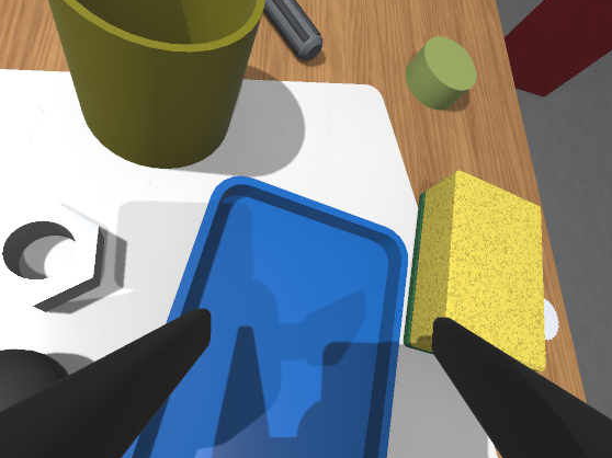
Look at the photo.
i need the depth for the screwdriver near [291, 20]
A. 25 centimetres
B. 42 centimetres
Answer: A.
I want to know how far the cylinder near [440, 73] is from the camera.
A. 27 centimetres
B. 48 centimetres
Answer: A.
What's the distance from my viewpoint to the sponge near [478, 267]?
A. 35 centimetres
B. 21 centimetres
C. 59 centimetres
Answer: B.
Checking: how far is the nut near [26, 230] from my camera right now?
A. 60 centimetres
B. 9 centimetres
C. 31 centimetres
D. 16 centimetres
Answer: D.
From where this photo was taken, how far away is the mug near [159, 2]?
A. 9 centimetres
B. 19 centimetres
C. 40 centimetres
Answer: B.
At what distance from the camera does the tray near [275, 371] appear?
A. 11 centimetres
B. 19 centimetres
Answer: B.
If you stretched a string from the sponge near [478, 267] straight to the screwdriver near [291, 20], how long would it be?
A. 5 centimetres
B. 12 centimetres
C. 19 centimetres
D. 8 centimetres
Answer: C.
